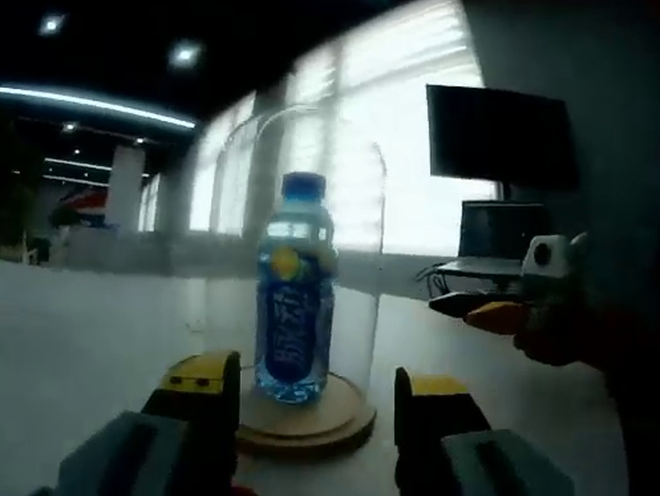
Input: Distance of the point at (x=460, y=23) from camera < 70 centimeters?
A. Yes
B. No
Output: B
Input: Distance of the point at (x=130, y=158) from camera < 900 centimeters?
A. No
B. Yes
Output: B
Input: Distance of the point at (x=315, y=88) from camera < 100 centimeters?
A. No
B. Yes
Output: A
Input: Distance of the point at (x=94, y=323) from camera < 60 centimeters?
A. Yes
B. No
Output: A
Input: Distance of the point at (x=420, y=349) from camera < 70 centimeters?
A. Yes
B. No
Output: A
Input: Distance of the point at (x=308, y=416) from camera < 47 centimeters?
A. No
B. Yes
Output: B
